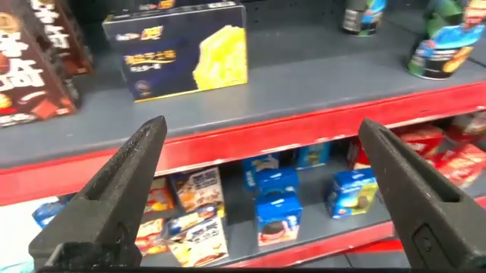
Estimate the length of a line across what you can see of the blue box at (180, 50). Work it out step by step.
True size ≈ 15.0 cm
Edge pixels: (121, 59), (246, 42)
Size in pixels = √((246 - 121)² + (59 - 42)²) = 126 px
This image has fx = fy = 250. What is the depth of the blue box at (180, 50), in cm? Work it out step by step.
Depth = focal length · true size / size in pixels = 250 · 15.0 / 126 = 29.8 cm
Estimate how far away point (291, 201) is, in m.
0.549
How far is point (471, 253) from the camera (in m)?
0.064
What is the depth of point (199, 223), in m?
0.464
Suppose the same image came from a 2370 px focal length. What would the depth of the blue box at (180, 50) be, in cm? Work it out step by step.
Depth = focal length · true size / size in pixels = 2370 · 15.0 / 126 = 282.1 cm
